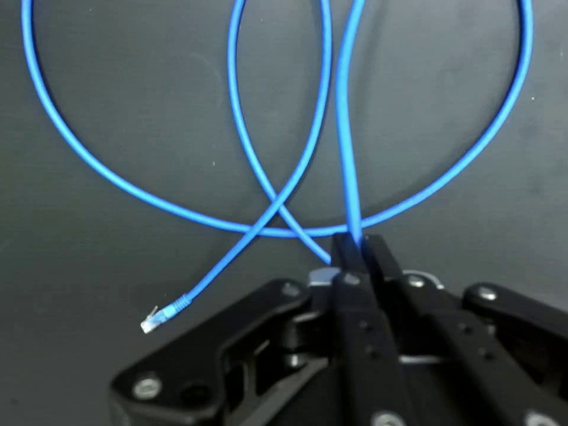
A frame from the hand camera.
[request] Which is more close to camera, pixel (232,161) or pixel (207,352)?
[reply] pixel (207,352)
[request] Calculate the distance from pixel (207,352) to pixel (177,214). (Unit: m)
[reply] roughly 0.230 metres
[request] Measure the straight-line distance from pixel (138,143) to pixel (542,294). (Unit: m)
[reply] roughly 0.303 metres
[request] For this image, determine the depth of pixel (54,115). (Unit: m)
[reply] roughly 0.308 metres
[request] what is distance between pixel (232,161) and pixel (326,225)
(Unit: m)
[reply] roughly 0.080 metres
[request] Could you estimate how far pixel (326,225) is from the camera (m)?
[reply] roughly 0.307 metres
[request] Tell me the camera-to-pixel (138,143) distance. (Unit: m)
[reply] roughly 0.309 metres
